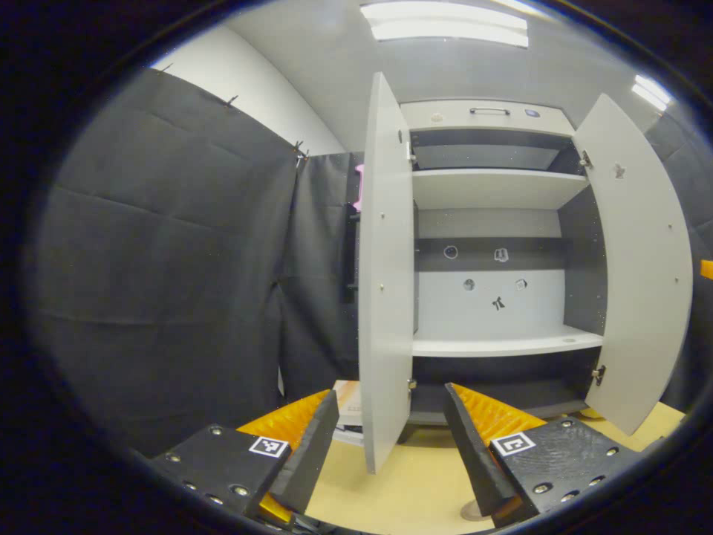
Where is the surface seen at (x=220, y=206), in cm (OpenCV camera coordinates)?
(-56.1, -27.9, 82.5)

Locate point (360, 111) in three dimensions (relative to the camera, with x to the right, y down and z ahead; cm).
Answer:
(-1.7, -193.0, 208.1)

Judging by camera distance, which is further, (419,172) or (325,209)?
(325,209)

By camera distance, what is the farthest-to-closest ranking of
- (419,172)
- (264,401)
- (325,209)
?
(325,209) → (264,401) → (419,172)

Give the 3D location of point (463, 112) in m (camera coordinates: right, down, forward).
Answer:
(0.282, -0.500, 0.481)

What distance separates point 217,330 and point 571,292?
4.062 ft

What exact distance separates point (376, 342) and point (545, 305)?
0.661 metres

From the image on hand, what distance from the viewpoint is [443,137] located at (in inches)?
21.92

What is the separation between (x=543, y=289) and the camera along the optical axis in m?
0.590

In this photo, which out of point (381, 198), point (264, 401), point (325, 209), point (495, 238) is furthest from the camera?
point (325, 209)

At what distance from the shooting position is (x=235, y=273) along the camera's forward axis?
896 mm

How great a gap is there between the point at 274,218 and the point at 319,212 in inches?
9.20

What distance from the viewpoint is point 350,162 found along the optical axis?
1.213 m

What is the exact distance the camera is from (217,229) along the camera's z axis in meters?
0.819

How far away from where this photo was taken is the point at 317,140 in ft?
6.865

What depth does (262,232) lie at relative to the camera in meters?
1.049

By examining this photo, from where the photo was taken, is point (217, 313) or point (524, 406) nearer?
point (524, 406)

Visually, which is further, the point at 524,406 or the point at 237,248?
the point at 237,248

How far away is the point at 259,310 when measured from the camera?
38.85 inches

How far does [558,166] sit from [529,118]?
0.723 feet

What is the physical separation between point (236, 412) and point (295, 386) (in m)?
0.362

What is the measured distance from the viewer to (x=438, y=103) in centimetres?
51.1

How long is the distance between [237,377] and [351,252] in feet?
2.659
